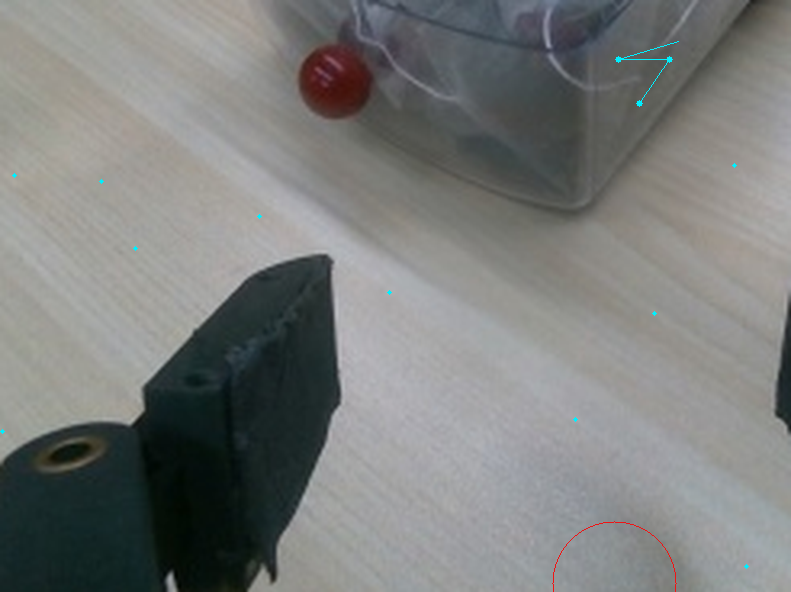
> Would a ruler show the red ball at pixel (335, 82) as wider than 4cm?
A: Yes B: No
B
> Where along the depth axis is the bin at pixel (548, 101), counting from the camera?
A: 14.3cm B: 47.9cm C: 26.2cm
A
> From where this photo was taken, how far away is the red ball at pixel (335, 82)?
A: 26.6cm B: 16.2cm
B
